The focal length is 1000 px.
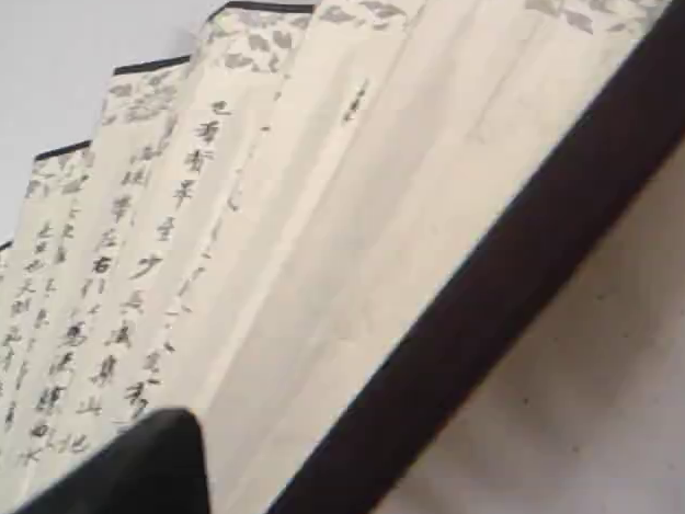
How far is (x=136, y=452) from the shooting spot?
0.10 meters

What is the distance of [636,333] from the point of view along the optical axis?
21.5cm

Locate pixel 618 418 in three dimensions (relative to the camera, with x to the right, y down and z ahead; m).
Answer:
(0.060, 0.035, 0.213)

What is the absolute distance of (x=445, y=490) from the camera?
0.24 metres

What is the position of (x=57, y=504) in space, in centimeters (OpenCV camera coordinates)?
(-2.5, 2.2, 9.3)

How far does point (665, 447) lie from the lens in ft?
0.67

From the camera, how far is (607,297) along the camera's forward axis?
0.22 metres

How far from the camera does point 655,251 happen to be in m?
0.21

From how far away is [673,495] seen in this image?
0.20 meters

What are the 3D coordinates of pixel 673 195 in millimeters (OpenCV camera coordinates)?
(73, -14, 214)

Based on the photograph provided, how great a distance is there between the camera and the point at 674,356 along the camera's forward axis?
20.8cm

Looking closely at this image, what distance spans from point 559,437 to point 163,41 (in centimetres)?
22.2

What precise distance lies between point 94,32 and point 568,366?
0.866 feet

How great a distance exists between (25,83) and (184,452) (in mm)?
373

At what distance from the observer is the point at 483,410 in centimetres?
23.9

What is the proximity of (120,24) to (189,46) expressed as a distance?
0.168 feet

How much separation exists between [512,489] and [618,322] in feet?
0.15
